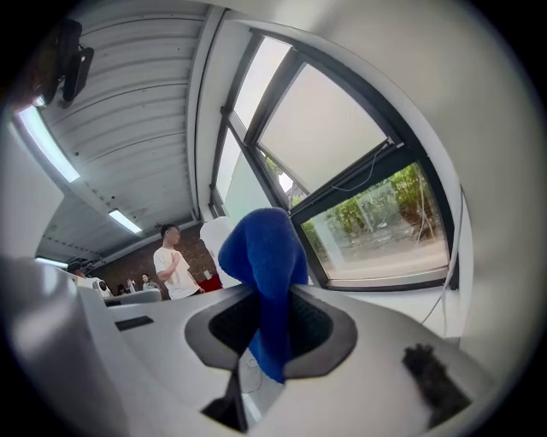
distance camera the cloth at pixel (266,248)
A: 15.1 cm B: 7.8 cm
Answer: B
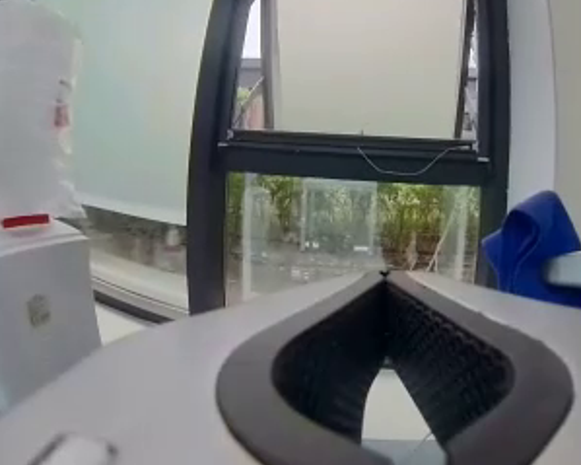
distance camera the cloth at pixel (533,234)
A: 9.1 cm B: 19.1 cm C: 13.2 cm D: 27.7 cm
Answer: B
